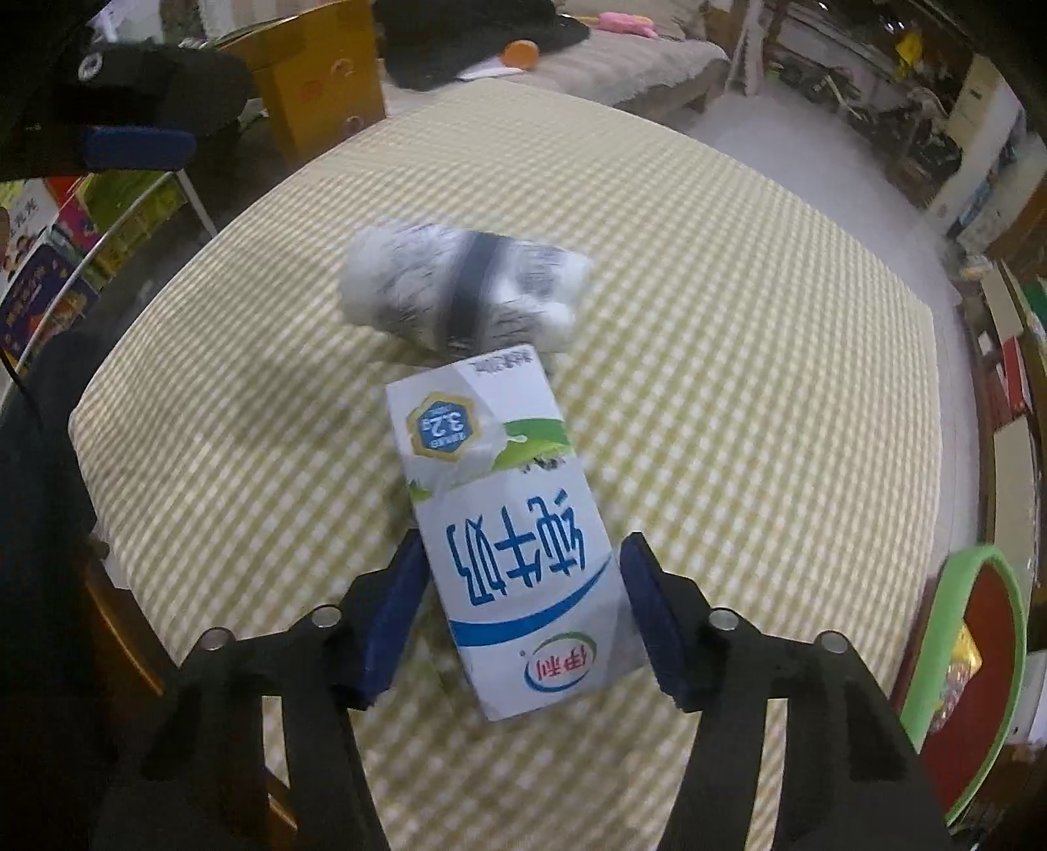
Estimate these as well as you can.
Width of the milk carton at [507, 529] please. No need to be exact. That'd be about 2 in.
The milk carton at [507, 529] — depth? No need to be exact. I'd say 4 in.
